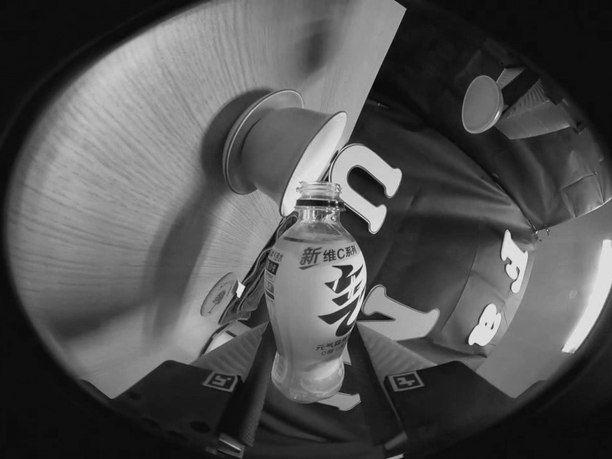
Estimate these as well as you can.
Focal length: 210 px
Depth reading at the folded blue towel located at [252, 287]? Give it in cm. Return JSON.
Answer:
{"result_cm": 43.0}
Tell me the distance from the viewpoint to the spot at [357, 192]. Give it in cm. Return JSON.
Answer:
{"result_cm": 70.7}
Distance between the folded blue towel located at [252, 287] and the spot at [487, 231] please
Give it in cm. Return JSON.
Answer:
{"result_cm": 92.6}
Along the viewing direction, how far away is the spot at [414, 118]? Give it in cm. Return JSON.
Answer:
{"result_cm": 63.0}
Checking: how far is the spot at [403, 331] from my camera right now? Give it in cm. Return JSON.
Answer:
{"result_cm": 55.4}
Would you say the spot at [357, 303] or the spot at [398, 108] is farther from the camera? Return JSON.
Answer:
{"result": "spot at [398, 108]"}
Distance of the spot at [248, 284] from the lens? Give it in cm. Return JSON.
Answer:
{"result_cm": 42.3}
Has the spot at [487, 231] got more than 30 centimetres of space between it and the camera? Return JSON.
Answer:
{"result": true}
